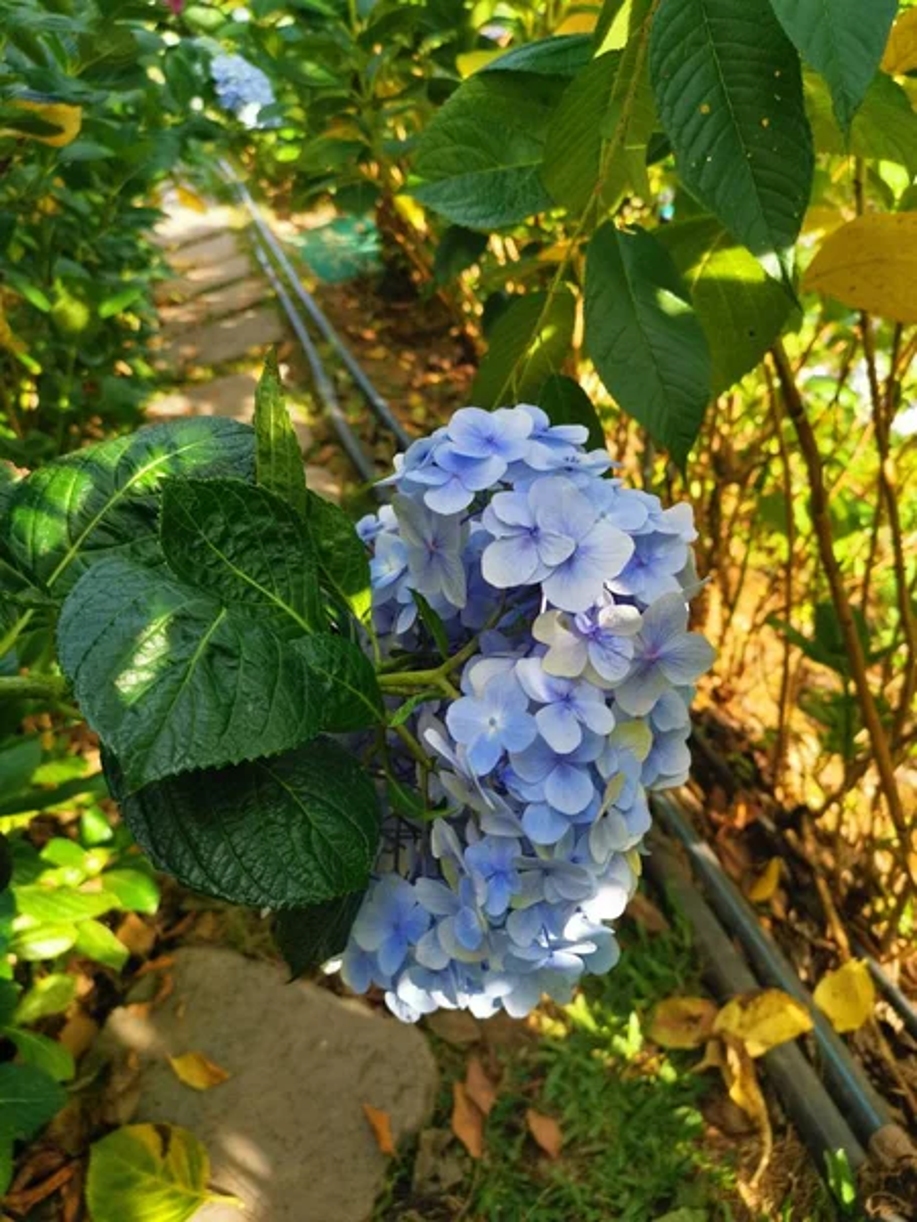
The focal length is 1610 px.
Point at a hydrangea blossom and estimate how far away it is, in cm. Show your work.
Location: (518, 711)
Endpoints: (488, 1011), (543, 412)
Size in pixels = √((543 − 488)² + (1011 − 412)²) = 602 px
True size ≈ 22.7 cm
Depth = focal length × true size / size in pixels = 1610 × 22.7 / 602 = 60.7 cm
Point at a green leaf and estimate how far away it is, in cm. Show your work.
Location: (263, 827)
Endpoints: (133, 831), (378, 823)
Size in pixels = √((378 − 133)² + (831 − 823)²) = 245 px
True size ≈ 8.8 cm
Depth = focal length × true size / size in pixels = 1610 × 8.8 / 245 = 57.8 cm
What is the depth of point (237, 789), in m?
0.587
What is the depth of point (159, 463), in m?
0.633
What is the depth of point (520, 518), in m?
0.598
